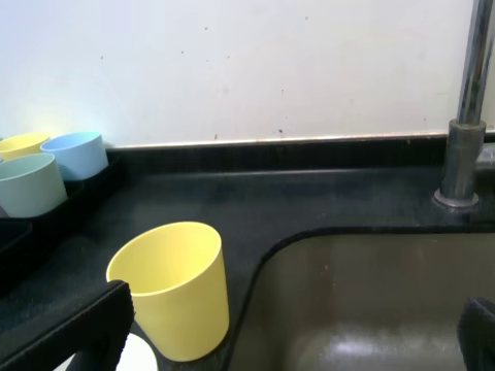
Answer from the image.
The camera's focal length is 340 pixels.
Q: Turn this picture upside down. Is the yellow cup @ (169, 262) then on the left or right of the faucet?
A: right
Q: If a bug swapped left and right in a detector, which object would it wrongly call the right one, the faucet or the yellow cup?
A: the yellow cup
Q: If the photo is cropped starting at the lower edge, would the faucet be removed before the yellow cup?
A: no
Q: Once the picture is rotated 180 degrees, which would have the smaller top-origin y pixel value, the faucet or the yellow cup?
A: the yellow cup
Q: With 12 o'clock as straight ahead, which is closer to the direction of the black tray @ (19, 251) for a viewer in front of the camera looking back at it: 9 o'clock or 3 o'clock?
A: 3 o'clock
